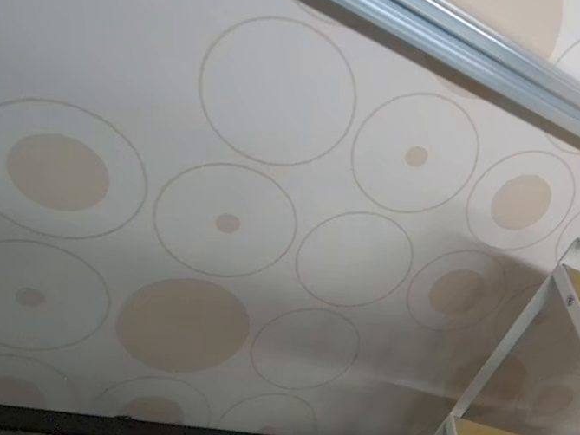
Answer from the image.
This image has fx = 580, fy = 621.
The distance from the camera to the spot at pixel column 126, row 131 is 18.1 inches.
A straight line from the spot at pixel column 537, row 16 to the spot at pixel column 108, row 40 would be 11.1 inches long.
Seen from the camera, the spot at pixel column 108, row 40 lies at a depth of 16.7 inches.
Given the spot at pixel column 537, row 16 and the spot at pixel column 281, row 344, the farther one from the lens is the spot at pixel column 281, row 344.
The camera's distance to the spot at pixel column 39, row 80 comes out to 17.3 inches.
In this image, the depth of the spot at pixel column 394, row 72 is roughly 17.1 inches.
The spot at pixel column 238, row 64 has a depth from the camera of 17.0 inches.
